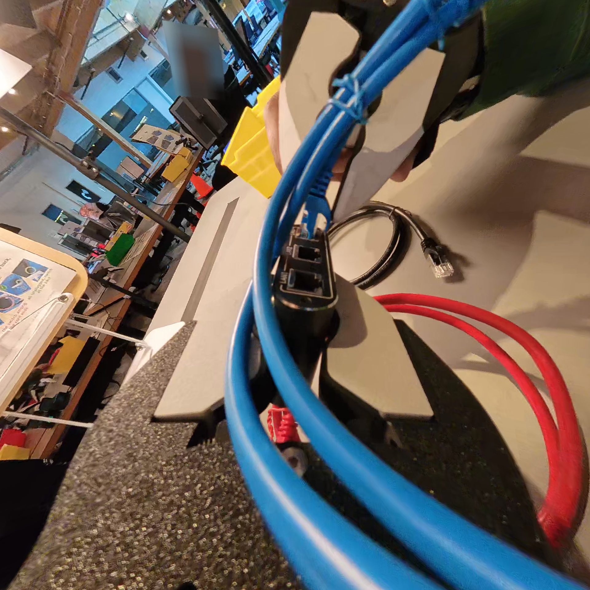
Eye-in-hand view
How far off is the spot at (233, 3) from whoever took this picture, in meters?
Approximately 4.968 m.
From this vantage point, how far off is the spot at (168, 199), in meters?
2.054 m or so.
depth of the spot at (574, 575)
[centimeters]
10.4 cm or so.
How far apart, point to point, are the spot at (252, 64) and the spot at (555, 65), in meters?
approx 1.466 m
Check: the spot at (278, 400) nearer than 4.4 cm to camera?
No
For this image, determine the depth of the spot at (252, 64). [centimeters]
That's 121.6 cm.
